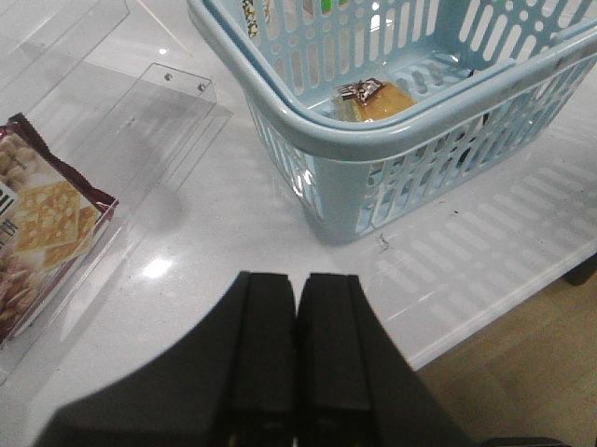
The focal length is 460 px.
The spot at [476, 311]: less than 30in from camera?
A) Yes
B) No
A
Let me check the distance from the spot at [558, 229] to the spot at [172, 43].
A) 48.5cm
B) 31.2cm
A
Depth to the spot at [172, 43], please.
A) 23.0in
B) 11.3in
A
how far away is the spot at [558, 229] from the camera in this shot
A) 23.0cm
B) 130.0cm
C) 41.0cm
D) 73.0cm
C
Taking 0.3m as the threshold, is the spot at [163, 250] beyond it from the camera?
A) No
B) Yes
B
